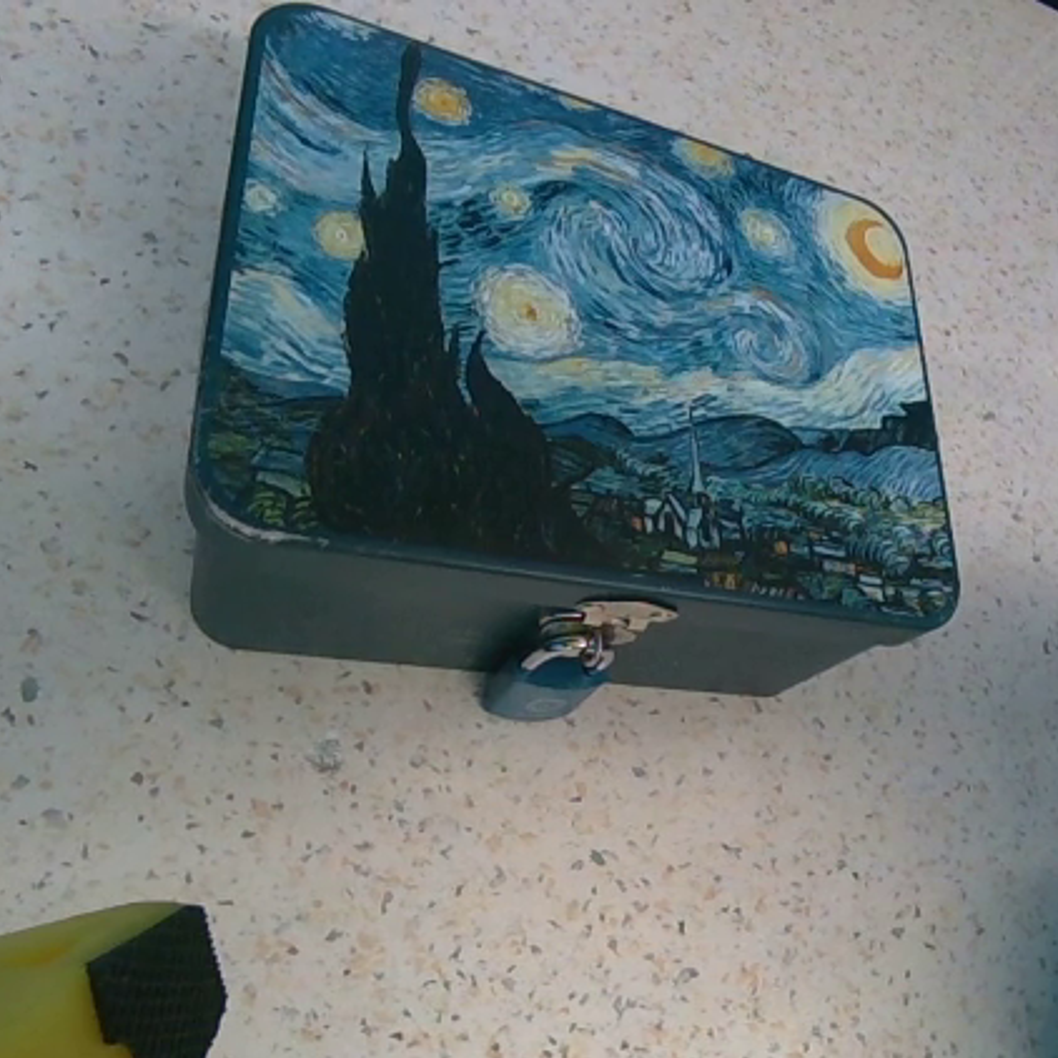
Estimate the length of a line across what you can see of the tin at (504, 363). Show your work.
Real size ≈ 17.2 cm
Edges: (209, 316), (936, 434)
Size in pixels = √((936 − 209)² + (434 − 316)²) = 737 px
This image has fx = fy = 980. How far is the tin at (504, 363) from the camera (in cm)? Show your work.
Depth = focal length × real size / size in pixels = 980 × 17.2 / 737 = 22.9 cm
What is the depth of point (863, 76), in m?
0.433
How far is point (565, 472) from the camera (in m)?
0.201
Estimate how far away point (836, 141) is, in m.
0.408
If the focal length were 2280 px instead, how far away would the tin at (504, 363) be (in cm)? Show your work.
Depth = focal length × real size / size in pixels = 2280 × 17.2 / 737 = 53.2 cm
